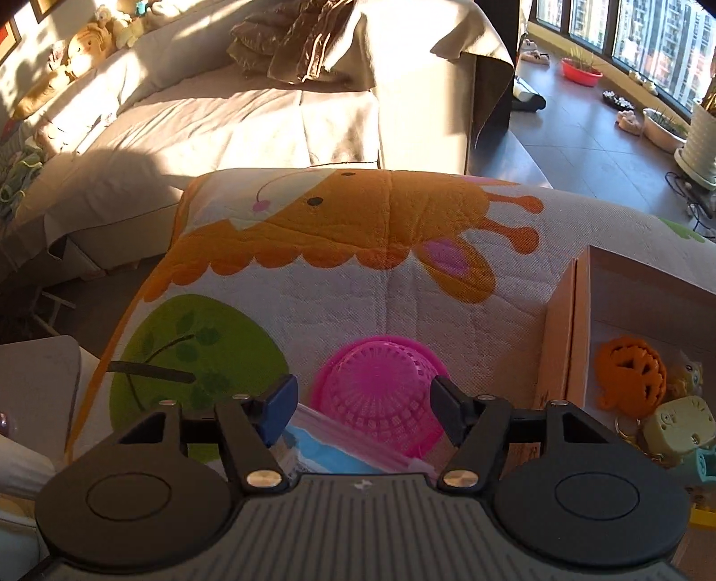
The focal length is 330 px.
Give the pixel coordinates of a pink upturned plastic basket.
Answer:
(381, 393)

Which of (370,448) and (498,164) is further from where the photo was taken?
(498,164)

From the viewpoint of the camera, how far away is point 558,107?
1.398m

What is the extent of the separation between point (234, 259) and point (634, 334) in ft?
1.016

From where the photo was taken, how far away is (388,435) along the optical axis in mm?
151

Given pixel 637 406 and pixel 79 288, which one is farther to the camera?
pixel 79 288

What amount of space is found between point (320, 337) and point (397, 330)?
0.050 meters

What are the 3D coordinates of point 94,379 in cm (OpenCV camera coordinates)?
(-25.4, 7.3, 23.4)

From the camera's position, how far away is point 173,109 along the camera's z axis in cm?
72.1

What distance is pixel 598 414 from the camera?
160 millimetres

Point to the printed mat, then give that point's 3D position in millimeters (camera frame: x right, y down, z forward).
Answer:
(358, 286), at (-3, -12, 232)

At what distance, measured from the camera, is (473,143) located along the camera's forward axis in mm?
736

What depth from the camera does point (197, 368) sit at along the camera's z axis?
21.3 cm

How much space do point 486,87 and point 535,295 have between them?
2.028 ft

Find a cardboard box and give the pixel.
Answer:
(577,313)

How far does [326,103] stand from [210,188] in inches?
14.40

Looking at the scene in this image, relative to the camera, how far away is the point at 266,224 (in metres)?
0.281

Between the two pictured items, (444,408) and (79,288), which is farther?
(79,288)

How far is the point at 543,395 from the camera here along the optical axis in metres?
0.156

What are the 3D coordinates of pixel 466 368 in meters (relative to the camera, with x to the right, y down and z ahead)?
(0.062, 0.039, 0.192)

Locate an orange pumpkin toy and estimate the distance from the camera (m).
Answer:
(631, 371), 0.148 m

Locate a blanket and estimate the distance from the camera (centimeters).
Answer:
(291, 40), 56.7 centimeters
